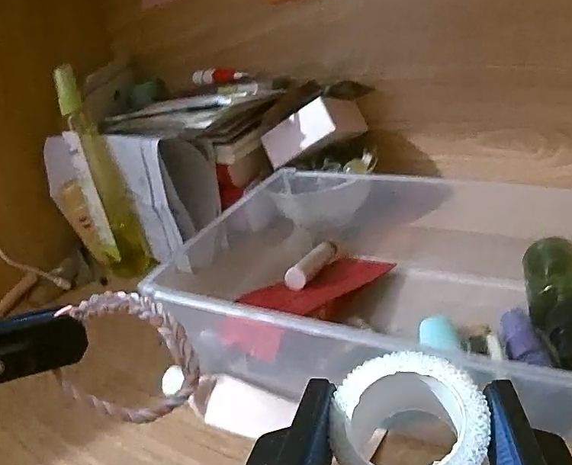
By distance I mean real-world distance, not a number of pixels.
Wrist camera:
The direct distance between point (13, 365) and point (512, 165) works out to 41 centimeters.
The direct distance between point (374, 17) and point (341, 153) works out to 13 centimeters.
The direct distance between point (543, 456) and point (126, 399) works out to 30 centimeters.
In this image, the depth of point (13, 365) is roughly 15 centimeters.
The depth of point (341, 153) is 43 centimeters.
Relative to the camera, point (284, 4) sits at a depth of 44 centimeters.
